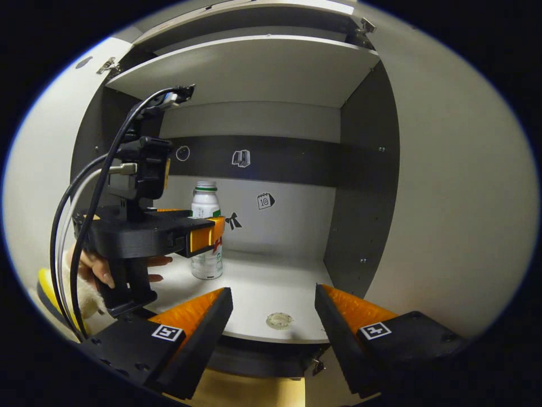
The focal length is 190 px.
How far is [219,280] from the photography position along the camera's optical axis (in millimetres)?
298

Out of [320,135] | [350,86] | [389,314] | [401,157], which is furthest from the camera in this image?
[320,135]

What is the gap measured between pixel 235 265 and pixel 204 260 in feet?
0.298

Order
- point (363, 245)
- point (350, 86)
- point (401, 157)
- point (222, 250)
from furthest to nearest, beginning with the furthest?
point (222, 250)
point (350, 86)
point (363, 245)
point (401, 157)

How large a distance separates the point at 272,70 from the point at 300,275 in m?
0.442

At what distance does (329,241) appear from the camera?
372 mm

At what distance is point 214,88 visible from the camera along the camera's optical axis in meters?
0.298

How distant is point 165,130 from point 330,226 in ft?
1.657

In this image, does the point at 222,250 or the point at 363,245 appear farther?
the point at 222,250

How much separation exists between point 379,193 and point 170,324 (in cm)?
23.3

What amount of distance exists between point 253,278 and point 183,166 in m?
0.331

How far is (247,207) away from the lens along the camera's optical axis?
40.0 centimetres

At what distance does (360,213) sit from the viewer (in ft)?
0.761

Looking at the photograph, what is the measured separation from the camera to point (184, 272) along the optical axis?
0.304 metres

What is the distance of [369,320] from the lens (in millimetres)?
73

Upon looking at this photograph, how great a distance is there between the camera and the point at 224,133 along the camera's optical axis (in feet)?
1.243

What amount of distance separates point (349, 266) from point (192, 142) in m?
0.437

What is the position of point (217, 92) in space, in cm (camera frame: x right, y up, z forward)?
(-11.9, 28.1, 31.8)

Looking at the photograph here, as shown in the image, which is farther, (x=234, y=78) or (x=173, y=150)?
(x=173, y=150)

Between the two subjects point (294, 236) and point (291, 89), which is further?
point (294, 236)

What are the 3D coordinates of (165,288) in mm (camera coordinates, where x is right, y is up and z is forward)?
(-182, -165, 241)

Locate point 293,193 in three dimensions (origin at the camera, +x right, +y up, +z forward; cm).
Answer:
(4.8, 2.6, 38.6)

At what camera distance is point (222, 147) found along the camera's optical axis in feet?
1.259
